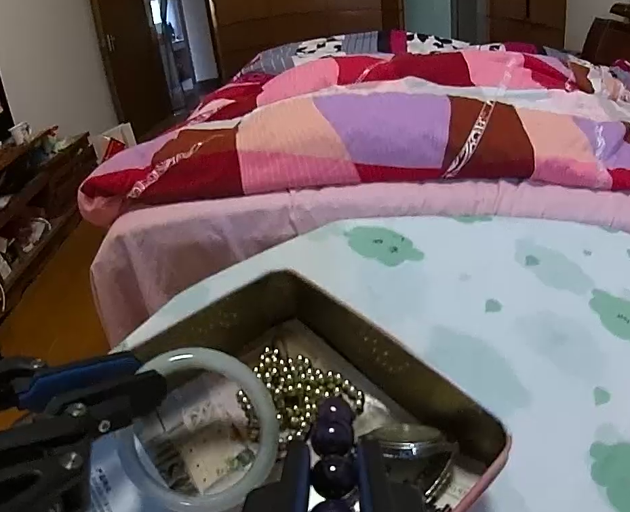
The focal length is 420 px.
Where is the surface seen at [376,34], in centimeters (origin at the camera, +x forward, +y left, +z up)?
(181.5, -28.2, 110.0)

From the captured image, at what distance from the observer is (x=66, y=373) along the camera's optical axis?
138 mm

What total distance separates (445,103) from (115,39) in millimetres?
3158

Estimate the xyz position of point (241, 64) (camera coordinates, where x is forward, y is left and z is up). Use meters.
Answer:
(2.997, 0.571, 1.529)

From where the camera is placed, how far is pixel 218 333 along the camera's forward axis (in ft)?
0.700

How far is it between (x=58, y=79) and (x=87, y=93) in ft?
1.172

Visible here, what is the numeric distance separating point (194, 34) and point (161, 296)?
424.3 centimetres

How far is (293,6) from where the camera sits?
106.34 inches

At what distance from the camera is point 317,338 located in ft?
0.752

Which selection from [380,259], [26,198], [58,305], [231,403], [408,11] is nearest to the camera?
[231,403]

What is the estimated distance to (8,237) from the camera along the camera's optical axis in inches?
59.04

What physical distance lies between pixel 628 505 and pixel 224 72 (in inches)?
135.26

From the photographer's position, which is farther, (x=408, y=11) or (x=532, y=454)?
(x=408, y=11)

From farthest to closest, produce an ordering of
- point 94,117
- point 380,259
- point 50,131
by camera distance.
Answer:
1. point 94,117
2. point 50,131
3. point 380,259

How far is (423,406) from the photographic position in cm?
17.5

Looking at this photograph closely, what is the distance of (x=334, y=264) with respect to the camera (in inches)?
11.46

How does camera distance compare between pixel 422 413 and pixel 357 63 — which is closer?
pixel 422 413

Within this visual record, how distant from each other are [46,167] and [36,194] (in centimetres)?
15.0

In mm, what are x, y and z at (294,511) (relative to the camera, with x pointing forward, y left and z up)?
(78, 5, -55)

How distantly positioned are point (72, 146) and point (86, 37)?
4.300 ft

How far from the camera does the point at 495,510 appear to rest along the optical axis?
0.474 feet

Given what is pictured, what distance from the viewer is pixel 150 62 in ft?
11.104

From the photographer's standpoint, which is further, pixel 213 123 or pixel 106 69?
pixel 106 69
